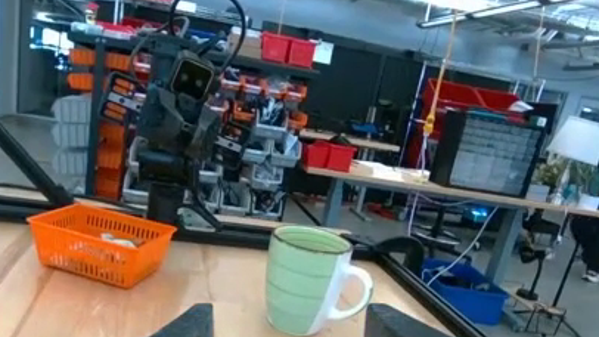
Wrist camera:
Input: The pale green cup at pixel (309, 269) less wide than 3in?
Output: nope
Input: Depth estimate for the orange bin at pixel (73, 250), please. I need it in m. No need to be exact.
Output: 0.55m
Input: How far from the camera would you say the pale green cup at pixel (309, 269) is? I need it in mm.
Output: 480mm
